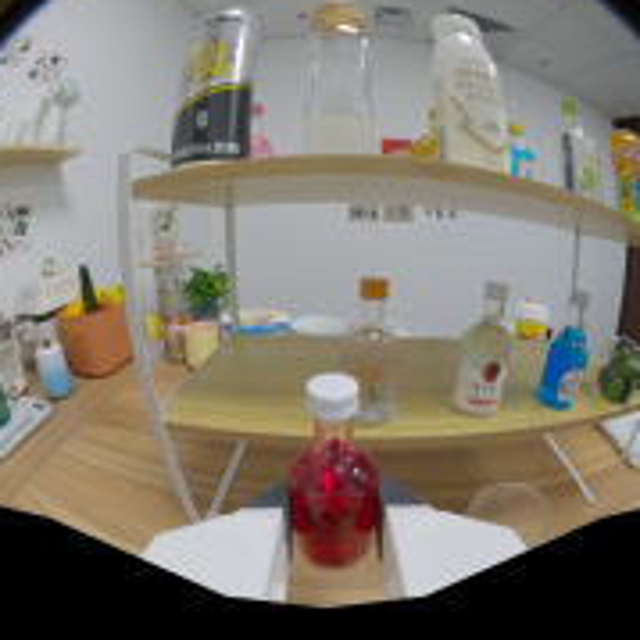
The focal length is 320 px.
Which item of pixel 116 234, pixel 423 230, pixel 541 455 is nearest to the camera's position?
pixel 541 455

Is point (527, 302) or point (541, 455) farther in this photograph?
point (527, 302)

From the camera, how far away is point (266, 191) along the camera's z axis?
21.4cm

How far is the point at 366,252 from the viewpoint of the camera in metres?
1.950

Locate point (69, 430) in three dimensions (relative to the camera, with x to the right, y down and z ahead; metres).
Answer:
(-0.434, 0.187, 0.378)

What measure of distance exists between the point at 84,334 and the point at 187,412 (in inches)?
20.00

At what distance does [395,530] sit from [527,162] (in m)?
0.329

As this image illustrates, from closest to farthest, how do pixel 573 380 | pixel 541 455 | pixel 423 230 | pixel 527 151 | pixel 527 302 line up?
pixel 573 380, pixel 527 151, pixel 541 455, pixel 527 302, pixel 423 230

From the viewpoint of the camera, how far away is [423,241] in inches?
74.75

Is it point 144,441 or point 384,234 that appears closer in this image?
point 144,441

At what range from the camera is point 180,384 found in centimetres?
57.6

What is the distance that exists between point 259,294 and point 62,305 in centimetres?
152.3

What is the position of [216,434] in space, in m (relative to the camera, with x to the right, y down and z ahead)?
(-0.074, 0.080, 0.202)

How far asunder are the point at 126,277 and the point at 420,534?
0.200 meters

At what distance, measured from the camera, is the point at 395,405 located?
22.8 cm

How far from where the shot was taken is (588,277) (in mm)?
1824

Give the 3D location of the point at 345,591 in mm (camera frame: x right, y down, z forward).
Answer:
(21, 241, 196)

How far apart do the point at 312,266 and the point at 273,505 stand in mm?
1952

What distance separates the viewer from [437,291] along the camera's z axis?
78.16 inches

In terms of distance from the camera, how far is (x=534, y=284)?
6.242ft

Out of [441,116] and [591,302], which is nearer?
[441,116]

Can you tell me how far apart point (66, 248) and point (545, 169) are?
2805 millimetres

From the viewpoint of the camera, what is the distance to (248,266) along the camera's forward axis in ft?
6.658
